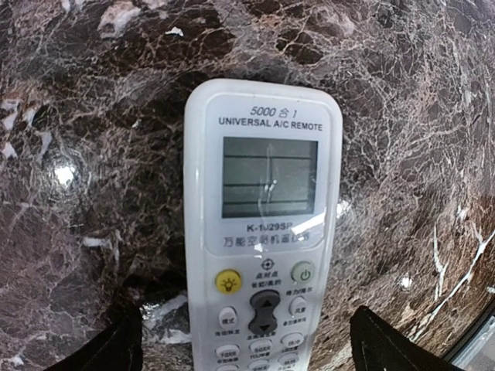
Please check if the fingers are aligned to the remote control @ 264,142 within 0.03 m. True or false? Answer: false
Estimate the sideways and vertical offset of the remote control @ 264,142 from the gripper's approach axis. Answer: right by 0.004 m and up by 0.069 m
